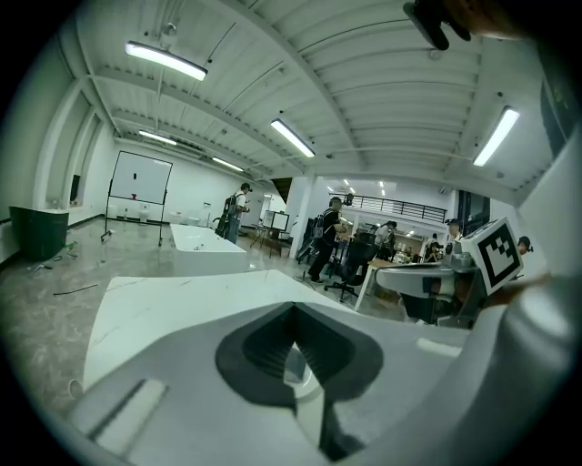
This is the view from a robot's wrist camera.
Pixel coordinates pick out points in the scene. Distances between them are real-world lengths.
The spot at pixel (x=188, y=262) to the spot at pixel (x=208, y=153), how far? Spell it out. four hundred fifty-nine centimetres
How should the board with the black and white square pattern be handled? Hold it by its edges so the printed pattern stays clean and unbent.
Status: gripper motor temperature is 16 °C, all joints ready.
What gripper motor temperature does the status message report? The status message reports a gripper motor temperature of 16 °C.
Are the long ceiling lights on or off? The long ceiling lights are on.
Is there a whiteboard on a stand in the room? Yes, there is a whiteboard on a stand towards the left.
